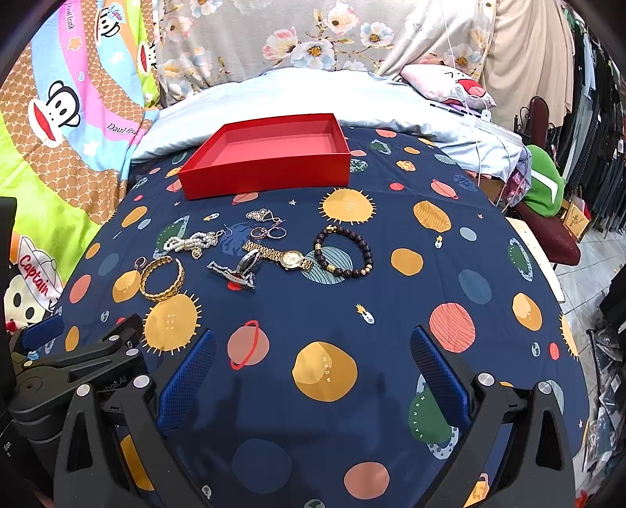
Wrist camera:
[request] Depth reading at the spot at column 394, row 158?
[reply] About 0.392 m
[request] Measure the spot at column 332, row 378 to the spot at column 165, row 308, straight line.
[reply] About 0.168 m
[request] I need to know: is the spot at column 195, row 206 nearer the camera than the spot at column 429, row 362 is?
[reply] No
